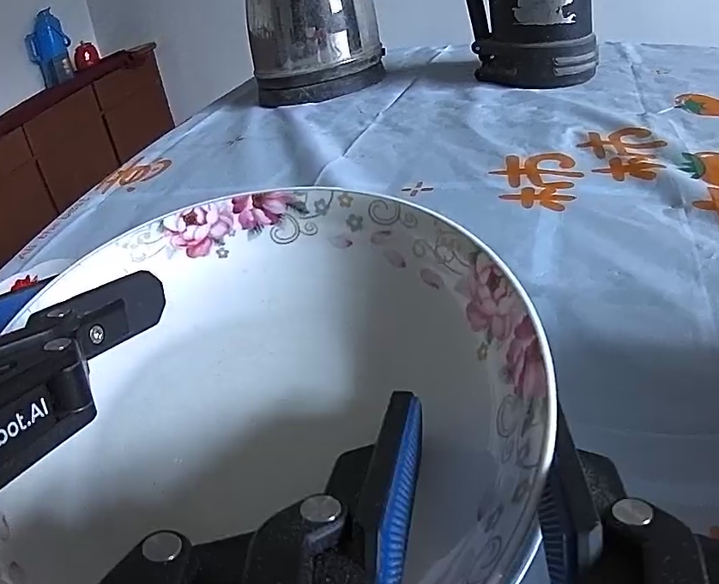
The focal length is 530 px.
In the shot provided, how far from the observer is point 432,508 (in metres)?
0.120

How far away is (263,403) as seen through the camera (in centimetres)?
16.3

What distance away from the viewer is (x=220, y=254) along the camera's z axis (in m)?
0.190

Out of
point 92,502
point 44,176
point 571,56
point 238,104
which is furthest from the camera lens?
point 44,176

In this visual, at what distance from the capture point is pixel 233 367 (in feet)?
0.565

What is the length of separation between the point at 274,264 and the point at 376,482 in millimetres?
111

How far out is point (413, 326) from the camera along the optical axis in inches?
6.02

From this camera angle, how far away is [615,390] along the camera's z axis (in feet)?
0.595

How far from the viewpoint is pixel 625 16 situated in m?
1.394

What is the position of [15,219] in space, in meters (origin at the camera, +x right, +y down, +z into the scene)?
(-1.326, -0.248, 1.680)

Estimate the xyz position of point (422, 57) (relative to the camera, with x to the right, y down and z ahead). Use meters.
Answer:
(0.075, -0.312, 0.653)

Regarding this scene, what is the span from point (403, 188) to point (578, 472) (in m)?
0.285

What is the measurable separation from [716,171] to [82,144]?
222.9cm

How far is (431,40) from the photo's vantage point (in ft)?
5.601

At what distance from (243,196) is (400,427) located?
11.4 cm

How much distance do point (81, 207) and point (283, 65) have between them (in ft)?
0.895

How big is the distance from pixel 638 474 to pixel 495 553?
9.6 centimetres

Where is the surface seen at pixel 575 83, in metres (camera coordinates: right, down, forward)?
(0.210, -0.211, 0.468)

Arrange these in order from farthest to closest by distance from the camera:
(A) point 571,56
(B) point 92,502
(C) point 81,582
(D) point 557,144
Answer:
(A) point 571,56, (D) point 557,144, (B) point 92,502, (C) point 81,582

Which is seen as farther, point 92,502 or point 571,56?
point 571,56

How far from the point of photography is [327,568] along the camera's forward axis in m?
0.072

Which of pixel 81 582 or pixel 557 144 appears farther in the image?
pixel 557 144

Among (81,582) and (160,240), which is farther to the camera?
(160,240)
